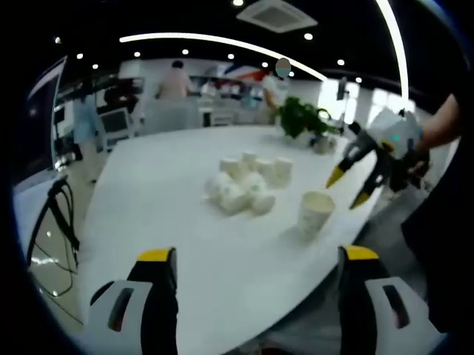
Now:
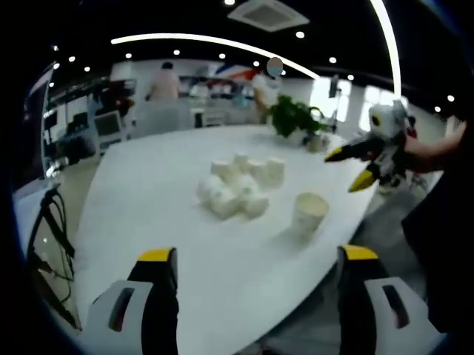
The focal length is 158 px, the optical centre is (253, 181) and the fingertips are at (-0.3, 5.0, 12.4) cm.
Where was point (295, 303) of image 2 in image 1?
[295, 302]
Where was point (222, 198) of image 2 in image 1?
[230, 194]
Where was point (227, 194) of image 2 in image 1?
[235, 190]
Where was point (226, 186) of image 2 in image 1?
[234, 182]
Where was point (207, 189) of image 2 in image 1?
[215, 186]
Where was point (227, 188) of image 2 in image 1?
[236, 185]
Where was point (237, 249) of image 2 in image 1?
[243, 245]
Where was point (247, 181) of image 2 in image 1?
[255, 179]
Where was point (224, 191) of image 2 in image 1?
[233, 187]
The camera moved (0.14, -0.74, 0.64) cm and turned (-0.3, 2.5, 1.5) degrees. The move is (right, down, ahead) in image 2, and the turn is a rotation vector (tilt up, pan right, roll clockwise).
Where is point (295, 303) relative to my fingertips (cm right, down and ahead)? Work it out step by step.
Same point in image 1: (295, 302)
Lens distortion: too large to triangulate
Depth by eye ≈ 18.1 cm
Right of the camera ≈ 6.3 cm
Down from the camera ≈ 18.5 cm
From the fingertips = (right, down, depth) − fingertips = (6.3, 18.5, 18.1) − (-0.3, 5.0, 12.4) = (6.6, 13.5, 5.7) cm
If I closed now, would that point be between the fingertips? no
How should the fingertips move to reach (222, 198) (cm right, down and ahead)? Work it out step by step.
Same point in image 1: (230, 194)
Lens distortion: small
With the camera's turn undone = (230, 194) rotated by (0.3, -2.5, -1.5) degrees = (223, 194)
Parallax in y = 194 − 198 = -4 px, too small to triangulate
Depth by eye ≈ 32.2 cm
Right of the camera = (x − centre x) × depth ÷ focal length = (222 − 253) × 32.2 ÷ 158 = -6.3 cm
Down from the camera = (y − centre y) × depth ÷ focal length = (198 − 181) × 32.2 ÷ 158 = 3.5 cm
From the fingertips = (right, down, depth) − fingertips = (-6.3, 3.5, 32.2) − (-0.3, 5.0, 12.4) = (-6.0, -1.5, 19.8) cm
If I closed now, would that point be between the fingertips? no
